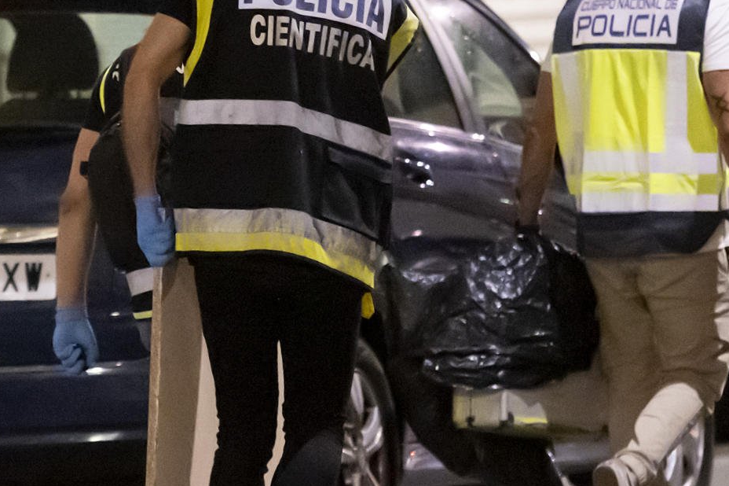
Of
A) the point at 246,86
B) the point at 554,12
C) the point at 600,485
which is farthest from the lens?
the point at 554,12

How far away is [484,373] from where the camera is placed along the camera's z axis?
17.1 m

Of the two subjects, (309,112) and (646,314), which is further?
(646,314)

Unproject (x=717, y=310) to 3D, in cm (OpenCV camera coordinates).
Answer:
(92, 17, 1667)

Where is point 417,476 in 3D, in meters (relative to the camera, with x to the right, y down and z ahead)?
(0.15, 0.65, 17.87)

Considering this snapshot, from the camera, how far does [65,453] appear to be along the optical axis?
1631 cm

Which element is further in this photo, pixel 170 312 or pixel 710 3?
pixel 710 3

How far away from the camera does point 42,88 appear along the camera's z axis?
17110mm

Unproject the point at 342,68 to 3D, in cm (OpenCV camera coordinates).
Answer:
(-4, -35, 1310)

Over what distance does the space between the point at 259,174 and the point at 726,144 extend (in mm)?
3575

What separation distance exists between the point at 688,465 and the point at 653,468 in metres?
3.28

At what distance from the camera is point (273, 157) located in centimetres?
1291

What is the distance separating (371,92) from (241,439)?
0.77 meters

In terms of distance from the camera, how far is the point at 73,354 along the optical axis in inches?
558

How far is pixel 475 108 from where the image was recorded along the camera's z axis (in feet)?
60.9

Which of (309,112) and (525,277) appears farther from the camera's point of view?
(525,277)

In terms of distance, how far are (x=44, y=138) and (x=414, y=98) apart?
164 cm

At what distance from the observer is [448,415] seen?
17.3 m

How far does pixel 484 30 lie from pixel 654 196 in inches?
123

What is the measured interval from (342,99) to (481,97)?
228 inches

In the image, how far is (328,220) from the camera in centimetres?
1299

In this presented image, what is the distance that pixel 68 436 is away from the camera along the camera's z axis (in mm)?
16281

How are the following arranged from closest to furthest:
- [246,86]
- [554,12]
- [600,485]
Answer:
[246,86], [600,485], [554,12]
